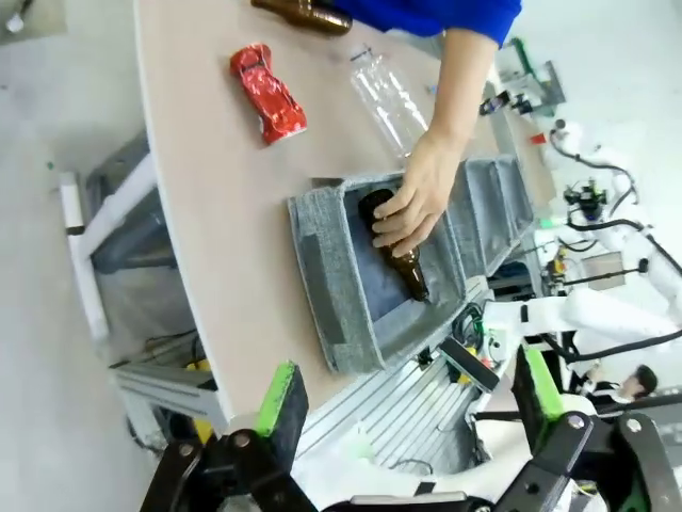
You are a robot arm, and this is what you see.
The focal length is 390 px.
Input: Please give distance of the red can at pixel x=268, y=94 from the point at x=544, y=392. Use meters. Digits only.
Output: 0.413
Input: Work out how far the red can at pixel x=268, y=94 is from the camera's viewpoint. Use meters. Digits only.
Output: 0.412
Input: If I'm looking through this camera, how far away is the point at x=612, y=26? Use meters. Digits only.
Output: 2.475
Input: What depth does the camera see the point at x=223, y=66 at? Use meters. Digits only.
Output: 0.412
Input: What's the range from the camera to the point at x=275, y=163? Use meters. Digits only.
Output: 0.457
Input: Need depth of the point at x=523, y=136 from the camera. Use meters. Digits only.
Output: 2.140
